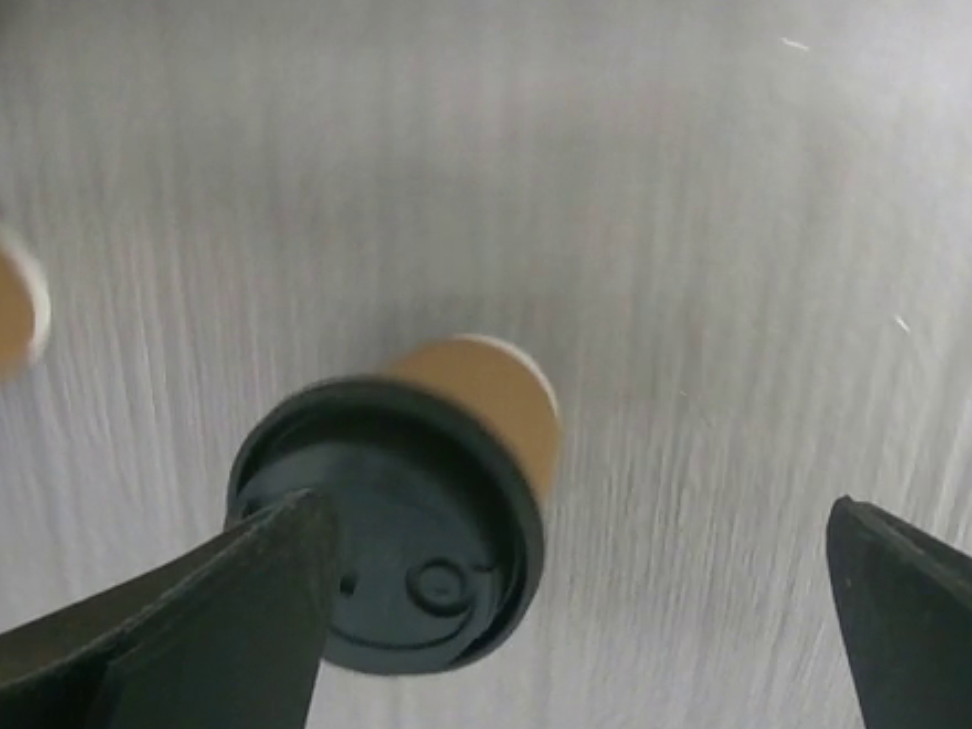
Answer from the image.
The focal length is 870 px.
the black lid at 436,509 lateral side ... left
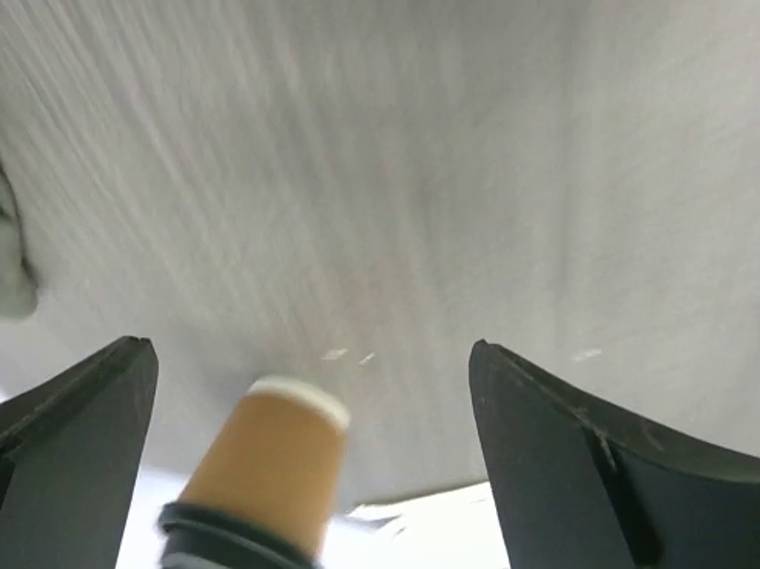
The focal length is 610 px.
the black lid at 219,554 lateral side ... left
